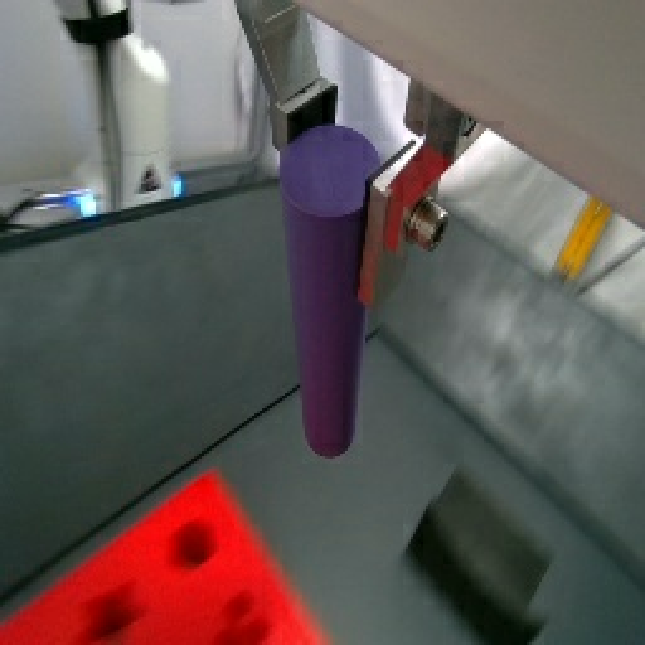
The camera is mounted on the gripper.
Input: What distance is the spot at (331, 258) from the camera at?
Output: Approx. 0.125 metres
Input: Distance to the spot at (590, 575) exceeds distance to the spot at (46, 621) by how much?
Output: Approx. 0.187 metres
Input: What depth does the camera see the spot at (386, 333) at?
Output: Approx. 0.665 metres
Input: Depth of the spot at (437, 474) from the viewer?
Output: Approx. 0.514 metres
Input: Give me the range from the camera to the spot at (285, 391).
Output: Approx. 0.533 metres
